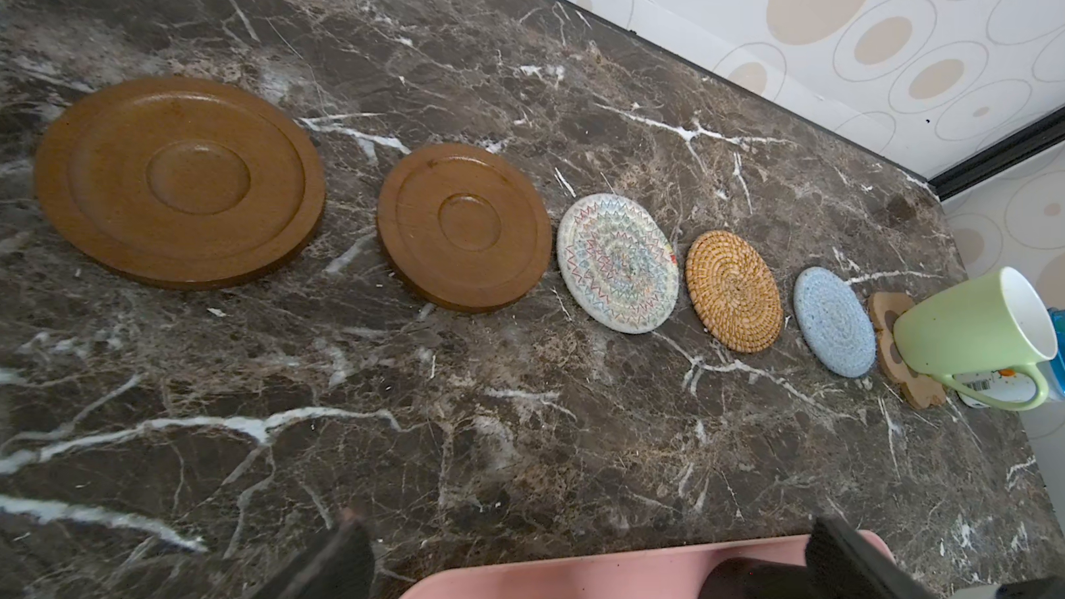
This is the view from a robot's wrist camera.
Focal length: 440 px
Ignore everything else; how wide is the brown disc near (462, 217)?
4.2 in

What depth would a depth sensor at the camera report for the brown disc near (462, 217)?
11.2 in

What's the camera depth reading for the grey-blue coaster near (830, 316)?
17.1 in

